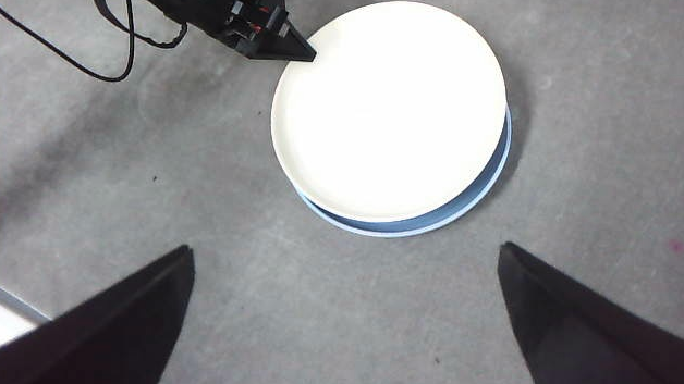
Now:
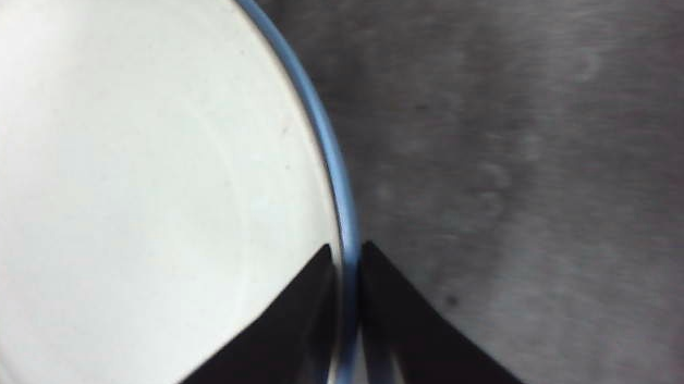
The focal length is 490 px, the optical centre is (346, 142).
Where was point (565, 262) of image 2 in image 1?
[522, 162]
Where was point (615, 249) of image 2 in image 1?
[546, 158]
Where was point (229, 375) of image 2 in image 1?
on the gripper
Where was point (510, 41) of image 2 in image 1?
[508, 67]
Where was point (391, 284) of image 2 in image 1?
on the gripper
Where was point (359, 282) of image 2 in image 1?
on the gripper
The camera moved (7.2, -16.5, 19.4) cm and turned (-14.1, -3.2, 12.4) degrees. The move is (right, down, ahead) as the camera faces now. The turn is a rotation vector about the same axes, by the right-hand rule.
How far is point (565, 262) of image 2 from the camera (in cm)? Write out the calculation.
In image 1: (522, 162)
Lens distortion: small
Without the rotation = (522, 162) rotated by (14.1, 3.2, -12.4) degrees = (546, -4)
Parallax in y = -4 - 262 = -266 px
Pixels from centre = -4 - 142 = -146 px
Depth = (focal length * move down - pixels from centre * move ahead) / parallax = (490 * (-16.5) - (-146) * 19.4) / (-266) = (-8085 - (-2832.4)) / (-266) = -5252.6 / (-266) = 19.7 cm
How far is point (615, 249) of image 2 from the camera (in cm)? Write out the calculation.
In image 1: (546, 158)
Lens distortion: small
Without the rotation = (546, 158) rotated by (14.1, 3.2, -12.4) degrees = (571, -14)
Parallax in y = -14 - 249 = -263 px
Pixels from centre = -14 - 142 = -156 px
Depth = (focal length * move down - pixels from centre * move ahead) / parallax = (490 * (-16.5) - (-156) * 19.4) / (-263) = (-8085 - (-3026.4)) / (-263) = -5058.6 / (-263) = 19.2 cm
